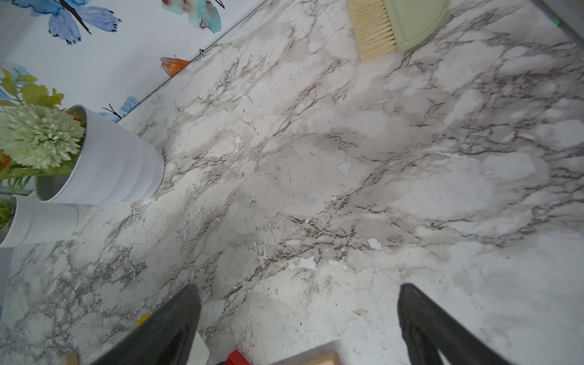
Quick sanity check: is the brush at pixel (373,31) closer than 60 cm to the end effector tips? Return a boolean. true
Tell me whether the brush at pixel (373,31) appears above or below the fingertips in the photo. above
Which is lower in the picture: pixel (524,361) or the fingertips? pixel (524,361)
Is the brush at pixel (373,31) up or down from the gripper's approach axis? up
